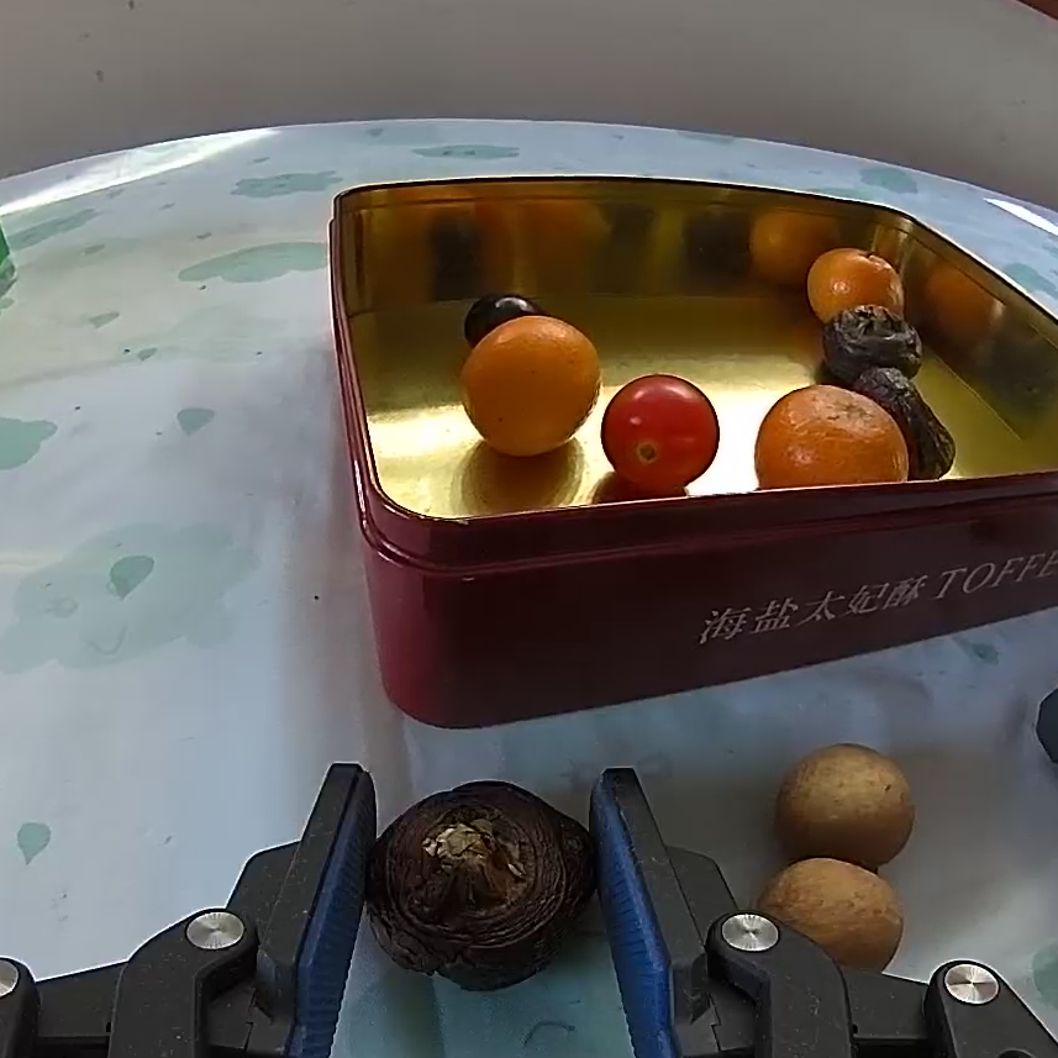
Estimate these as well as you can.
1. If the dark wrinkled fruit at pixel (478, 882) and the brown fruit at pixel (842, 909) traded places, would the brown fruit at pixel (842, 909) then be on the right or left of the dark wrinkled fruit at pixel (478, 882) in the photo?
left
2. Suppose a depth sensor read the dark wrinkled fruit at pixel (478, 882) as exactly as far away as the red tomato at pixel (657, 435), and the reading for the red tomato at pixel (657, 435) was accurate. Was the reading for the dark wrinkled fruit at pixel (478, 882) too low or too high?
too high
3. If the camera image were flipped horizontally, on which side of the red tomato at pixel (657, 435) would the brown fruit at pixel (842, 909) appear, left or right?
left
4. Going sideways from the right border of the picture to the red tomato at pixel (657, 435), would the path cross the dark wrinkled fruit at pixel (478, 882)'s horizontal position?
no
